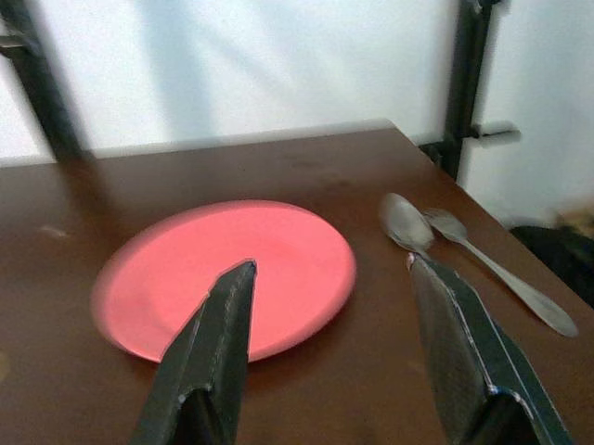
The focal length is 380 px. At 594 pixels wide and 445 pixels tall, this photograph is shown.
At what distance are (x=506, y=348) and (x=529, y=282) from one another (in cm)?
27.3

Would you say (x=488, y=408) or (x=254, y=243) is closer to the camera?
(x=488, y=408)

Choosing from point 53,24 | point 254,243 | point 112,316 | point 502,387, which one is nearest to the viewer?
point 502,387

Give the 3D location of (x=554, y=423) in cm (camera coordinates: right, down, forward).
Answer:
(4.2, 3.4, 6.2)

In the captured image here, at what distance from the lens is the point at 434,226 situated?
0.37 m

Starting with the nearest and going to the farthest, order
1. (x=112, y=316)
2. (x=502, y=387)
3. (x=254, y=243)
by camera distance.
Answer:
(x=502, y=387), (x=112, y=316), (x=254, y=243)

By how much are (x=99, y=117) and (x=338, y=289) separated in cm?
75.3

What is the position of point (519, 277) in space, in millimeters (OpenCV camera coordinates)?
(178, 46, 306)

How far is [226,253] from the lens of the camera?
355 millimetres

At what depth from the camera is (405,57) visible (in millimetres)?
854

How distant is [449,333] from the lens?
3.13 inches

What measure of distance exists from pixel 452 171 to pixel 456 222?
55.8 cm

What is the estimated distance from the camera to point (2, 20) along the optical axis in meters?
0.64

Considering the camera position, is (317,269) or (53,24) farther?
(53,24)

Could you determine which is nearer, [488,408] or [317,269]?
[488,408]

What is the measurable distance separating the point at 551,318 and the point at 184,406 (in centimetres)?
28.2

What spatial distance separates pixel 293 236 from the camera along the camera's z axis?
36.5 cm

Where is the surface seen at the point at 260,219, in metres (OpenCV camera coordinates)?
(-0.042, -0.002, 0.392)

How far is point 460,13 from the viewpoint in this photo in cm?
72.3

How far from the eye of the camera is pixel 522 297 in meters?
0.28

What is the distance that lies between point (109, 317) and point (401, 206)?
0.28 meters

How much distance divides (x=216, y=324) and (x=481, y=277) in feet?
0.94

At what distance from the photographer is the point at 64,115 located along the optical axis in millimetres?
752
